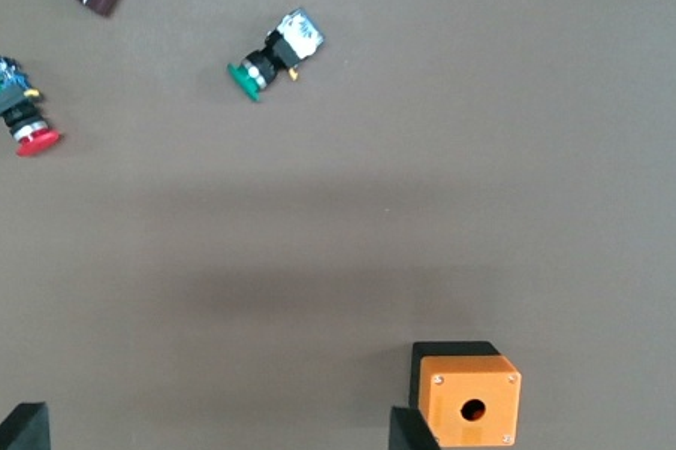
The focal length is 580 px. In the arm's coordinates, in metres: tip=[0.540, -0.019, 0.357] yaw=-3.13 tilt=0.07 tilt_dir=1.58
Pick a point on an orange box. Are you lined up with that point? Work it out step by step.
Orange box: pixel (465, 386)
Spot straight below the gripper: (246, 202)
Gap right in the picture: about 0.186 m
Gap up in the picture: about -0.152 m
Picture right, in the arm's axes = (cos(yaw), sin(yaw)) = (cos(-3.13), sin(-3.13)) = (-1.000, -0.012)
Picture up, in the arm's axes = (-sin(yaw), cos(yaw)) = (0.012, -1.000)
Move = gap right * picture right + gap up * picture up = 0.186 * (-1.000, -0.012) + (-0.152) * (0.012, -1.000) = (-0.188, 0.150) m
Target = tip + move = (0.540, -0.019) + (-0.188, 0.150) = (0.352, 0.131) m
Length of the move = sqrt((-0.188)^2 + 0.150^2) = 0.241 m
Lined up (within 0.02 m)? 0.241 >= 0.02, so no
